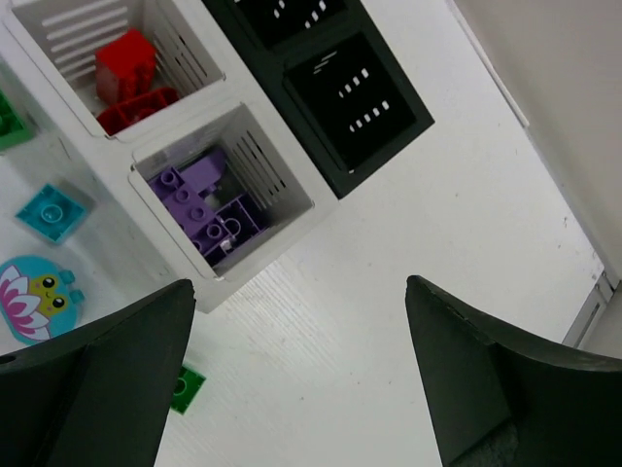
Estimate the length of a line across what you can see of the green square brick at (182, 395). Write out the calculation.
True size ≈ 3.2 cm
Edges: (175, 410), (194, 371)
Size in pixels = sqrt((194 - 175)^2 + (410 - 371)^2) = 43 px
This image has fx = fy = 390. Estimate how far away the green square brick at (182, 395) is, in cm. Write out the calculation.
Distance from the camera = focal length * true size / size in pixels = 390 * 3.2 / 43 = 29.0 cm
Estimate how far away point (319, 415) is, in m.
0.363
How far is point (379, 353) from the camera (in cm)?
39.8
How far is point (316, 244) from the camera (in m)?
0.380
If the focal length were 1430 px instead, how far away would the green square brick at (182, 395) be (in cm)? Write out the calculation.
Distance from the camera = focal length * true size / size in pixels = 1430 * 3.2 / 43 = 106.4 cm
